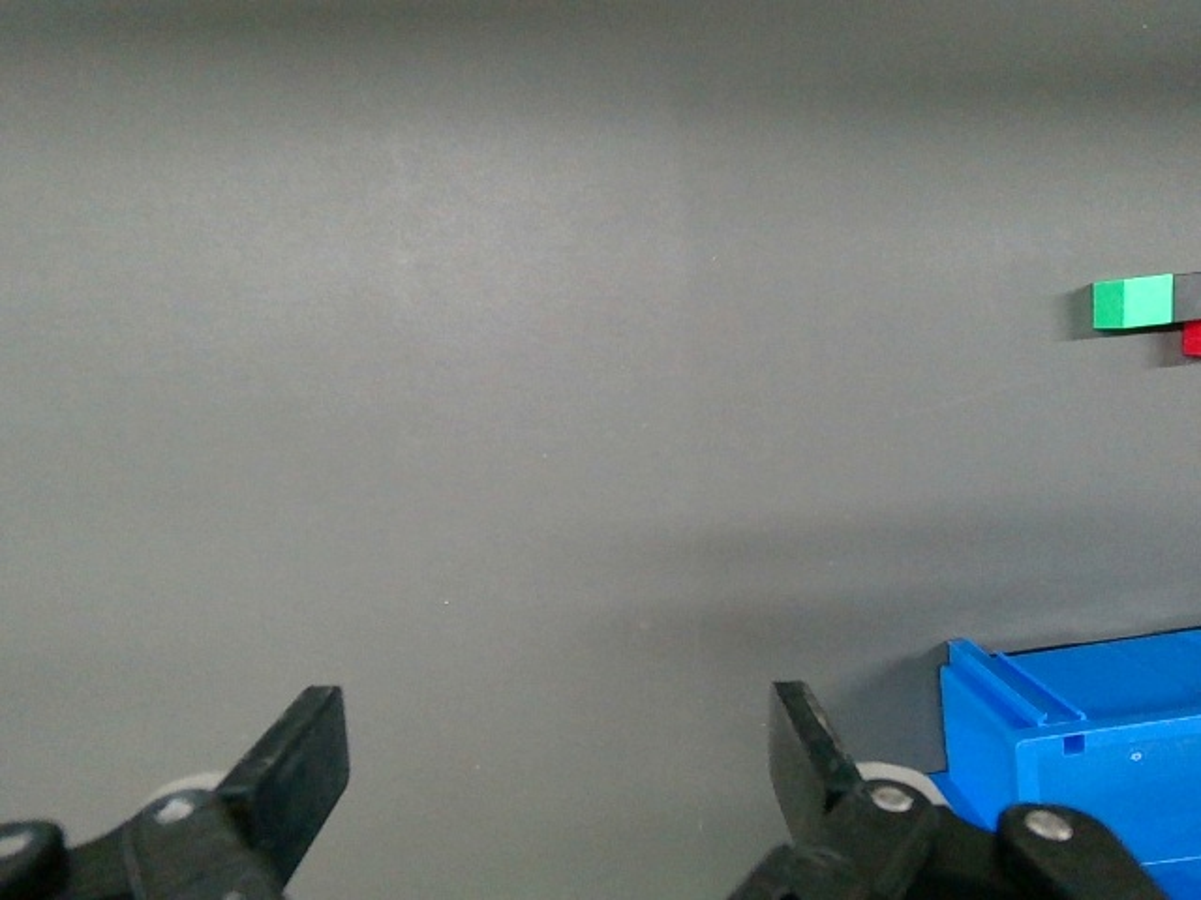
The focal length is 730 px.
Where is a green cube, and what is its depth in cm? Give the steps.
Position in the image: (1128, 300)
Opposite edges: (1131, 279), (1135, 327)
Apparent size = √((1135 - 1131)² + (327 - 279)²) = 48 px
Physical size ≈ 3.5 cm
Depth = focal length · physical size / apparent size = 730 · 3.5 / 48 = 53.2 cm
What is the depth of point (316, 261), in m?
0.544
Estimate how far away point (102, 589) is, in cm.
58.3
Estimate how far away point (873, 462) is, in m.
0.566
